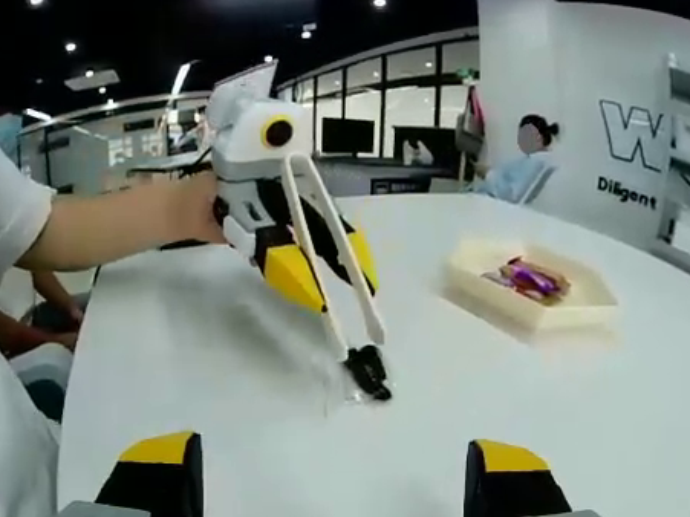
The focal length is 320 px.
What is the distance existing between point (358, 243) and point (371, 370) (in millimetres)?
83

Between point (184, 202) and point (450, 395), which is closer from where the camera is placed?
point (450, 395)

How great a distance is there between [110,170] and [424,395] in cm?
557.2

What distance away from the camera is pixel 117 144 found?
4.123 metres

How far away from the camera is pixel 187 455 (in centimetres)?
7.8

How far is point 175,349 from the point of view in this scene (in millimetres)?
209

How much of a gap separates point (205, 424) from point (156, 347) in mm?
94

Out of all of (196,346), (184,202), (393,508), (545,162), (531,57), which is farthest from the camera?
(531,57)

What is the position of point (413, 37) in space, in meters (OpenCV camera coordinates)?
(0.861, -2.719, 3.201)

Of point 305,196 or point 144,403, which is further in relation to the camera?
point 305,196

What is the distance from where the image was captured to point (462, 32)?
2.744 m

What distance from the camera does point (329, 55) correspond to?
167.74 inches

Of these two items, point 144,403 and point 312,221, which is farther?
point 312,221

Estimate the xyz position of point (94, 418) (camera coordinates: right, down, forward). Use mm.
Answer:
(-151, 92, 131)

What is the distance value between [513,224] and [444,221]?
0.197m

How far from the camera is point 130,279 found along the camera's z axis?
32.8 cm

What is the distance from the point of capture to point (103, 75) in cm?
322.3

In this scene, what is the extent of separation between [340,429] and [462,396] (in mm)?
79

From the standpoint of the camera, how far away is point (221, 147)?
0.219 metres

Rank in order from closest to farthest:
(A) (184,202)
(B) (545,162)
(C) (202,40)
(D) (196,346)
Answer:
(D) (196,346) → (A) (184,202) → (B) (545,162) → (C) (202,40)

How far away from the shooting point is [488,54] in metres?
2.218

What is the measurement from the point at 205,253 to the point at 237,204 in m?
0.234

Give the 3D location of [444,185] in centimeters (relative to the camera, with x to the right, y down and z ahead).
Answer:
(77.6, -57.8, 240.4)
